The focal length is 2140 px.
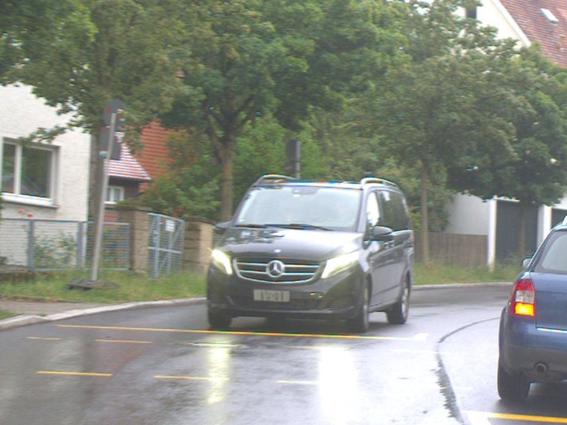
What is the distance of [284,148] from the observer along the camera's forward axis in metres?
50.5

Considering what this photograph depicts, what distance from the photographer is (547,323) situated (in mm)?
15110

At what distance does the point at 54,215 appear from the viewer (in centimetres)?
4352

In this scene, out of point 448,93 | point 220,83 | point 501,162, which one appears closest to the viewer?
point 220,83

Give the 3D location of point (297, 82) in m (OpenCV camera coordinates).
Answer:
(0.25, -2.29, 37.77)

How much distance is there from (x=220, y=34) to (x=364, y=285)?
32.0ft

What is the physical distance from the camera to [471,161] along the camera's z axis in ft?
166

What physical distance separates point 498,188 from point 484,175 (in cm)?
160

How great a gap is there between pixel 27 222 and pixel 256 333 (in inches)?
796

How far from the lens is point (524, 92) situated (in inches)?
1910

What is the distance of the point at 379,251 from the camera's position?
82.9ft

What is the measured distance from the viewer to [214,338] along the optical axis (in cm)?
2165

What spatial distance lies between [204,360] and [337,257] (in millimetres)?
6101

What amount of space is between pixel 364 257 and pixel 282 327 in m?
1.31

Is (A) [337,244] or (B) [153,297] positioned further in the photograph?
(B) [153,297]

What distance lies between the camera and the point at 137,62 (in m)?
36.6

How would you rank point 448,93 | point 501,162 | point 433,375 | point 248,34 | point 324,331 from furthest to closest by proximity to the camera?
1. point 501,162
2. point 448,93
3. point 248,34
4. point 324,331
5. point 433,375

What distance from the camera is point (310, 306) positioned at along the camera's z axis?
24914mm

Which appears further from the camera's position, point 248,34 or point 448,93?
point 448,93

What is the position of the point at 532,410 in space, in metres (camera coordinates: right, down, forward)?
(1.82, 1.44, 15.69)

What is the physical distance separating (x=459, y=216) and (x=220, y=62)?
27847mm

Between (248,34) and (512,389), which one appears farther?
(248,34)

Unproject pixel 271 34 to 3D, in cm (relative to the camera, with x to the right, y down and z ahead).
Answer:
(-20, -309, 3729)
